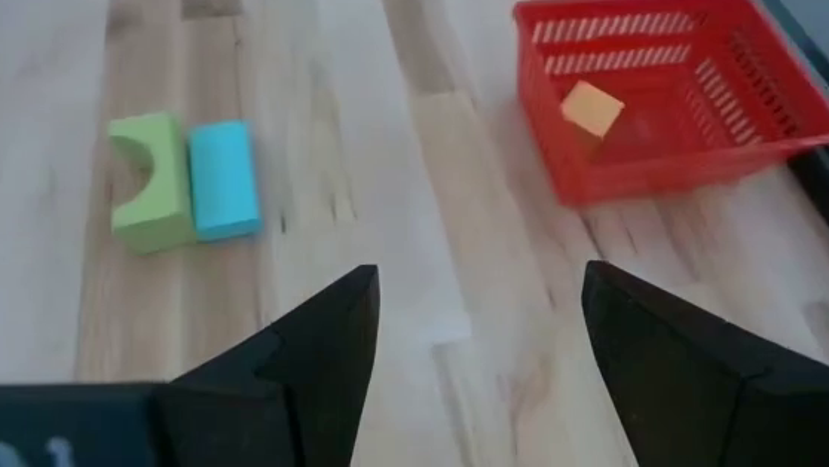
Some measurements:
distance from camera to the light blue block seen at x=228, y=216?
roughly 23.2 cm

Work out how far left or right the light blue block seen at x=228, y=216 is from the claw.
left: 11.0 cm

Would you say the green arch block seen at x=152, y=222 is left or right of the gripper?
left

